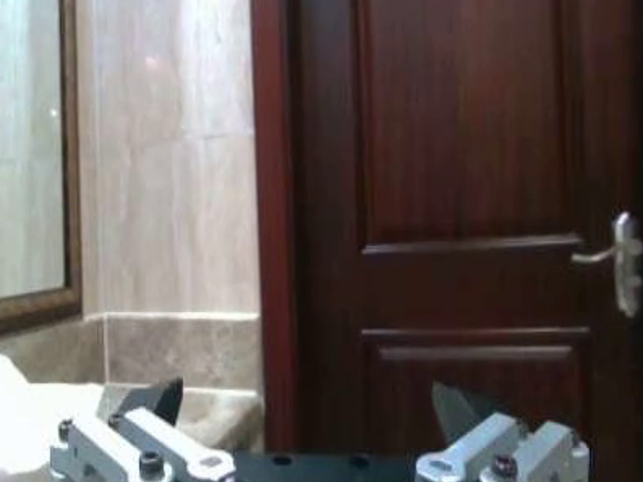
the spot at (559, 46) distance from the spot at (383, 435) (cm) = 69.1
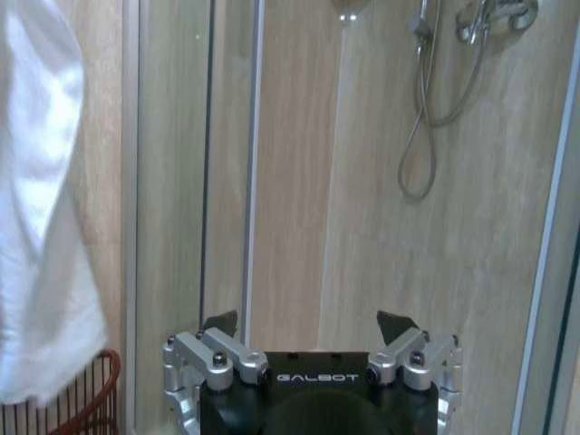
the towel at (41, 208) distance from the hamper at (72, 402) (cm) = 36.9
